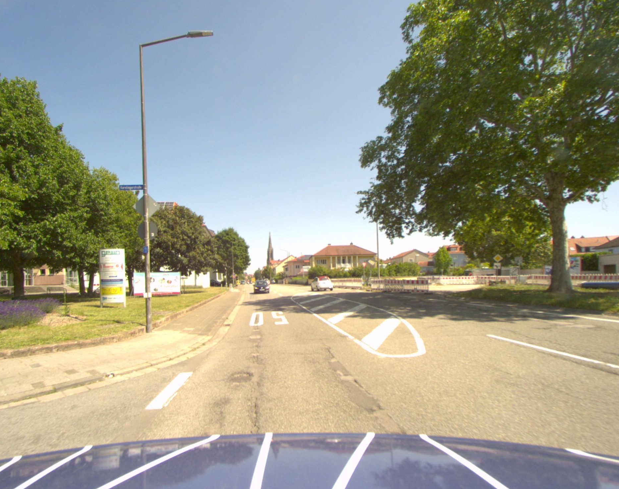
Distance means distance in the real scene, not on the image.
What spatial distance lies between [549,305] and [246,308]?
13588 mm

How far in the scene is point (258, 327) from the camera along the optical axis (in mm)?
10558

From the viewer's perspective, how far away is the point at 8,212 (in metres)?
10.5

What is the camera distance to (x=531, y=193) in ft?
70.8

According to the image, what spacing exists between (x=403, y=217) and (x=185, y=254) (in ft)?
71.9

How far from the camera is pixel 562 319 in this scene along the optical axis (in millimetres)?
10386

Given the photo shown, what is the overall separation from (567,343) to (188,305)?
14.8 m

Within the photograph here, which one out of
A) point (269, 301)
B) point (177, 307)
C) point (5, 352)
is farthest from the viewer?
point (269, 301)

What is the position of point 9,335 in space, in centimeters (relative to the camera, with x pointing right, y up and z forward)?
(-794, -234, 673)

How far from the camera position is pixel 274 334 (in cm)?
925

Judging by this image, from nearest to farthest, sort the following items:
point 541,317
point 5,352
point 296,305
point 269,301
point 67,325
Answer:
point 5,352 → point 67,325 → point 541,317 → point 296,305 → point 269,301

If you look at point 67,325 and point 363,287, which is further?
point 363,287

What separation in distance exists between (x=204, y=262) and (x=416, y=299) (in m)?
19.7

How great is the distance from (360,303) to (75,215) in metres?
16.7

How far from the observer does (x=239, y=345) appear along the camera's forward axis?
24.8ft

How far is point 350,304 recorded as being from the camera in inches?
677

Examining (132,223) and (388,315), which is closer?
(388,315)

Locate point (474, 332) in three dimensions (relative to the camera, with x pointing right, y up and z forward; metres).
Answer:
(4.31, -2.39, 8.45)

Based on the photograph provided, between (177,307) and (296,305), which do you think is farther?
(296,305)

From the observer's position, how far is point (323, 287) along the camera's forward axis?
29046mm

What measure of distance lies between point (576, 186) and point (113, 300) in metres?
22.2

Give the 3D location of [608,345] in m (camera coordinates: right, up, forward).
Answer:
(6.17, -2.16, 7.00)

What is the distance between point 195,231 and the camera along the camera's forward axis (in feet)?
98.7
